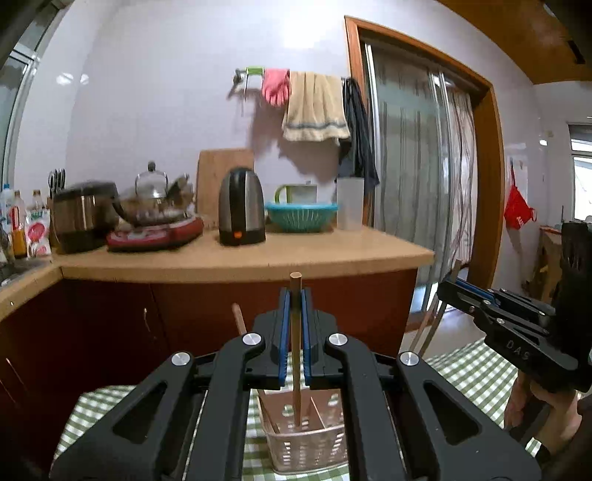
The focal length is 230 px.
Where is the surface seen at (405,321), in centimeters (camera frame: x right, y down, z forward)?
(35.2, 26.4, 63.6)

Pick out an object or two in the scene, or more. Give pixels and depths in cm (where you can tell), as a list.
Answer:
- green checked tablecloth [474, 370]
- wooden chopstick [296, 355]
- kettle [241, 207]: 61.9 cm
- pink slotted utensil basket [307, 440]
- rice cooker [83, 217]
- teal colander [302, 217]: 79.3 cm

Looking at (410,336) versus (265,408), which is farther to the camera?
(410,336)

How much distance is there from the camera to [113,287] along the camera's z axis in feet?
1.480

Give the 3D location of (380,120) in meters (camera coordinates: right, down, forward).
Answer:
(0.572, -0.794, 1.307)

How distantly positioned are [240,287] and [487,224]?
81.67 inches

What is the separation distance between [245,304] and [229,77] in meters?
1.031

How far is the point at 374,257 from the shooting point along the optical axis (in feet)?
1.777

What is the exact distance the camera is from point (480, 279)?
1.554 metres

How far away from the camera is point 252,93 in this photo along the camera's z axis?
915 millimetres

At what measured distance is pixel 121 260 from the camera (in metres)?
0.482

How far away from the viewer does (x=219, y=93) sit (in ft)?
2.914

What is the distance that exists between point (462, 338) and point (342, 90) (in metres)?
1.778

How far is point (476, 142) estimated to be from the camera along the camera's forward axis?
4.813 feet

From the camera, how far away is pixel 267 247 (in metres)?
0.632

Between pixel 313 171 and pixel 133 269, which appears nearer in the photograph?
pixel 133 269

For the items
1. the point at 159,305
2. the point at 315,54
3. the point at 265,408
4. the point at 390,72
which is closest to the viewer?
the point at 265,408

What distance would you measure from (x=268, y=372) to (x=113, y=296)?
631 mm
